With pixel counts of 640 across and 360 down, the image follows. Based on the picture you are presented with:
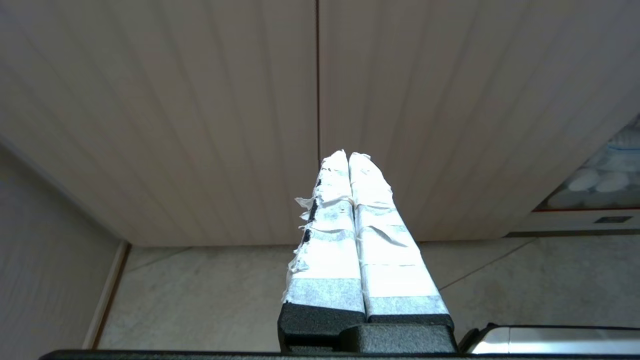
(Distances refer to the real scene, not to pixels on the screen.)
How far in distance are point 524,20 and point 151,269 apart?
84.4 centimetres

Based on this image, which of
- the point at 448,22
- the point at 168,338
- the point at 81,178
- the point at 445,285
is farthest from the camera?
the point at 445,285

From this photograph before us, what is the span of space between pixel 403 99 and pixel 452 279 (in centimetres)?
53.4

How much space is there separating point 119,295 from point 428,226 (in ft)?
2.34

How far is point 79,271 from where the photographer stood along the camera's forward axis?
2.130 feet

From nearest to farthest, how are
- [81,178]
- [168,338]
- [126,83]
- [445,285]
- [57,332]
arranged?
[126,83]
[81,178]
[57,332]
[168,338]
[445,285]

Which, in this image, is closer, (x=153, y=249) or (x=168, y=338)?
(x=168, y=338)

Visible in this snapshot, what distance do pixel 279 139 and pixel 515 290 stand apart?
660mm

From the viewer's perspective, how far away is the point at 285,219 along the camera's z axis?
2.121 feet

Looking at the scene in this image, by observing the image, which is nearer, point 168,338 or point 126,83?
point 126,83

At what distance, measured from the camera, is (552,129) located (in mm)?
443

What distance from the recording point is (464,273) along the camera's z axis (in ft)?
2.52

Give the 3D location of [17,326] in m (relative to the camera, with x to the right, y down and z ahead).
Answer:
(-0.482, 0.224, 0.517)

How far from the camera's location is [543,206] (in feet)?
2.47

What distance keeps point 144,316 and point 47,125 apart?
475mm

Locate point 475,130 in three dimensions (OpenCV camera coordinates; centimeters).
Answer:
(21.1, -7.5, 44.2)

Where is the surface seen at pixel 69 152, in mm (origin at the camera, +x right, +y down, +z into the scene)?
(-358, -48, 462)

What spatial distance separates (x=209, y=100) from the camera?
15.06 inches

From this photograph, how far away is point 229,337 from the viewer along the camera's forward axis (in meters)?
0.69

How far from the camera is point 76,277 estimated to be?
25.19 inches

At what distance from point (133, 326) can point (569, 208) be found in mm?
1009

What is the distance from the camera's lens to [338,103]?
0.39 meters
